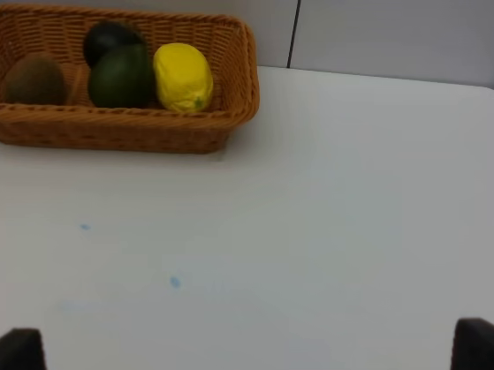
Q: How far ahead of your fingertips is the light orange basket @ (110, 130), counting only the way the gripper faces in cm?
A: 41.0 centimetres more.
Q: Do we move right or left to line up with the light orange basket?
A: I'm going with left.
